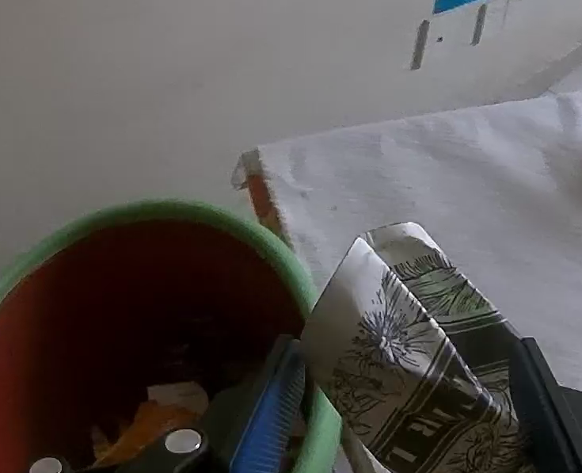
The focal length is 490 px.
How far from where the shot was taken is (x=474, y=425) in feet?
0.297

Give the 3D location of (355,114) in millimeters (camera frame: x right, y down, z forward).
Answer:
(91, -179, 695)

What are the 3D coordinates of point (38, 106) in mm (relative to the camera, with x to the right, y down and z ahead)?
(-226, -107, 371)

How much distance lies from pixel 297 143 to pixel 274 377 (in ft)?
1.012

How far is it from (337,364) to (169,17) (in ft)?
1.302

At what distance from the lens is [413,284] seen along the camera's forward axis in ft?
0.354

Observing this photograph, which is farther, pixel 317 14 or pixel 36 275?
pixel 317 14

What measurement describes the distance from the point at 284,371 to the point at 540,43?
1197 mm

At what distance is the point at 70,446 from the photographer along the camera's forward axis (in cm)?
34.3

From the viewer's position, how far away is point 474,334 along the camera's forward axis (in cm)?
10.2

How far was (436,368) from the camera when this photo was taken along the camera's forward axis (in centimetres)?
9.5

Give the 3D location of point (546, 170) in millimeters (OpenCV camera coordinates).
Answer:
(211, -56, 362)

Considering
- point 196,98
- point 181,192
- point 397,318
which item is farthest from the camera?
point 181,192

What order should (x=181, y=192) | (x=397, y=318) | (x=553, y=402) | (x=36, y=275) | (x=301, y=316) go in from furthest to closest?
(x=181, y=192), (x=36, y=275), (x=301, y=316), (x=397, y=318), (x=553, y=402)

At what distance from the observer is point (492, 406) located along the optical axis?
0.089 meters

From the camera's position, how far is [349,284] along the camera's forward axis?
104mm

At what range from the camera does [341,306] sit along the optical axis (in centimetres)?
10.3

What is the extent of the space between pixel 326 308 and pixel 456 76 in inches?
33.23

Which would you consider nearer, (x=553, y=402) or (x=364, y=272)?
(x=553, y=402)

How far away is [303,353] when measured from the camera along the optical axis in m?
0.112

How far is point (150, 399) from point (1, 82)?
27.9cm

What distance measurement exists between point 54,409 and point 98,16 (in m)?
0.313

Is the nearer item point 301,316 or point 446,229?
point 301,316
